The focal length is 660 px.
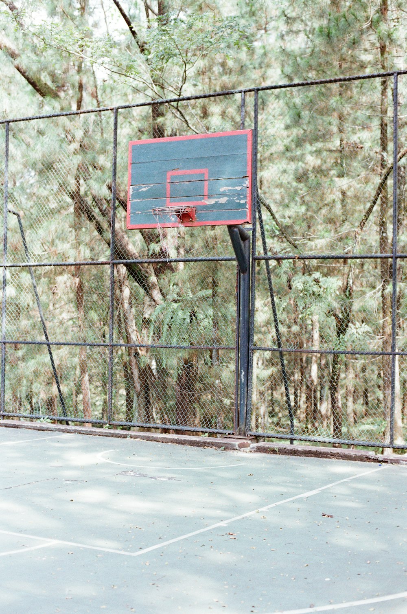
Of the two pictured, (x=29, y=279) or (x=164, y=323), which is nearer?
(x=164, y=323)

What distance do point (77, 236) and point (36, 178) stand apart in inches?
53.9

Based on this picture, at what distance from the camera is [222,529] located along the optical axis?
12.9 ft

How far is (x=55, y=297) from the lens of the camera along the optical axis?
12.9m

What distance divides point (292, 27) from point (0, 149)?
616 cm

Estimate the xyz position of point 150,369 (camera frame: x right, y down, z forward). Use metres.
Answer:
(-0.98, 1.16, 12.16)

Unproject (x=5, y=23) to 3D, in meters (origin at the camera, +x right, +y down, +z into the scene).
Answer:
(-3.63, -5.20, 12.07)

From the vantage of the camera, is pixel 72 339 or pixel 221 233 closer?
pixel 221 233

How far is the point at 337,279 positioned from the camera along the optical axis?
10852mm

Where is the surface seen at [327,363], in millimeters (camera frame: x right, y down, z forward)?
(2392, 1085, 12656)

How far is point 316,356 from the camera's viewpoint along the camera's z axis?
41.6 feet

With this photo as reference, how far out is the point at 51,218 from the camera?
12.3 m

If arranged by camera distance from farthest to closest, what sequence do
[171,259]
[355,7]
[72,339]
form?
[72,339] > [355,7] > [171,259]

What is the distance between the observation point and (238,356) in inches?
271

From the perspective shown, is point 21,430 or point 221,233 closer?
point 21,430

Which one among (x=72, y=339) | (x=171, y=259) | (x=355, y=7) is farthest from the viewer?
(x=72, y=339)

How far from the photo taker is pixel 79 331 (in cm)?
1264

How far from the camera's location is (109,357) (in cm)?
748

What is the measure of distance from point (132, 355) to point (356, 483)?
292 inches

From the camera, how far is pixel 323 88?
35.4 feet

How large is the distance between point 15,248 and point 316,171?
19.7 ft

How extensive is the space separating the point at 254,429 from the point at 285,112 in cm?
600

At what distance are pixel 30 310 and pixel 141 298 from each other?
2.67 m
